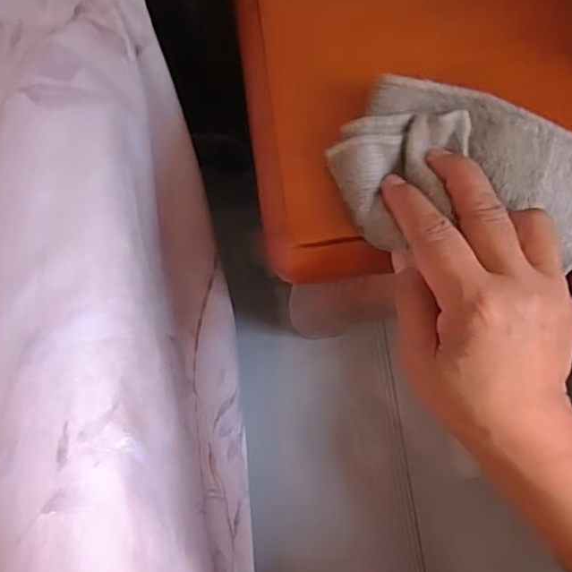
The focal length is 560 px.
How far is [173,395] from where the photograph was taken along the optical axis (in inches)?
14.79

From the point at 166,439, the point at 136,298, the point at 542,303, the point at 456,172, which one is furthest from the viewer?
the point at 166,439

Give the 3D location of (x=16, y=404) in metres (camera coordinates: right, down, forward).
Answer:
(-0.125, 0.055, 0.254)

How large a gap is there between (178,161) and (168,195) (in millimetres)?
24

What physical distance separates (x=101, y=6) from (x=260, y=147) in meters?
0.116

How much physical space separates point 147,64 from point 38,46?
6.9cm

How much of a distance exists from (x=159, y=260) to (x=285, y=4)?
0.572 ft

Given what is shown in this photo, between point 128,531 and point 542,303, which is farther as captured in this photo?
point 128,531

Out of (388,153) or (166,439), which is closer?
(388,153)

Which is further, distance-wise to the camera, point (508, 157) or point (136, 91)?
point (136, 91)

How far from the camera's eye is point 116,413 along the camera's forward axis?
287 millimetres

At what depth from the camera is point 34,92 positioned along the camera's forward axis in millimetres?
286

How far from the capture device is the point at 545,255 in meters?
0.257

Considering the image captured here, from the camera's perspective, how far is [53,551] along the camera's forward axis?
0.248 meters

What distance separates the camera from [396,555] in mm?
827

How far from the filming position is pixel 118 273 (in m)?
0.300

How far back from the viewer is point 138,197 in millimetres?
338

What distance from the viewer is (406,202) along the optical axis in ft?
0.886

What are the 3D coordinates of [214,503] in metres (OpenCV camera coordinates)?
(-0.060, 0.182, 0.462)

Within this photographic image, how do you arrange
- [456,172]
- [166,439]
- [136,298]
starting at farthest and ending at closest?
1. [166,439]
2. [136,298]
3. [456,172]

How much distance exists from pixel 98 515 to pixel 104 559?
22 millimetres

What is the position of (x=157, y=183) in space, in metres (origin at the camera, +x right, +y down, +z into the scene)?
(-0.085, -0.067, 0.370)

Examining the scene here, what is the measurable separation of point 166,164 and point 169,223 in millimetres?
40
